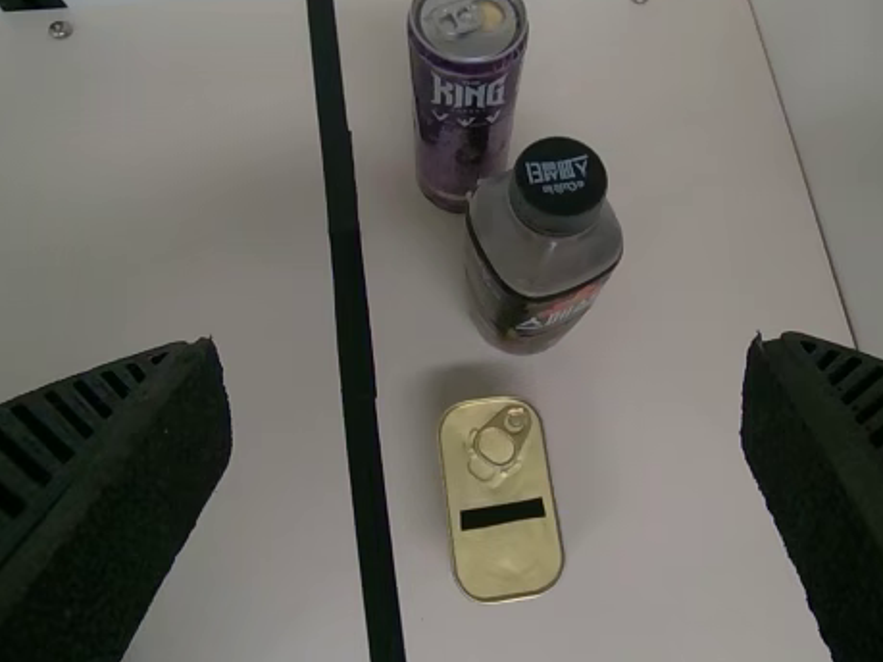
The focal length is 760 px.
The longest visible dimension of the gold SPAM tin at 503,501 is 0.100 meters.
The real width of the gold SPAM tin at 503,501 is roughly 0.053 meters.
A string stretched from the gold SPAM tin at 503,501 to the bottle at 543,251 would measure 0.134 meters.
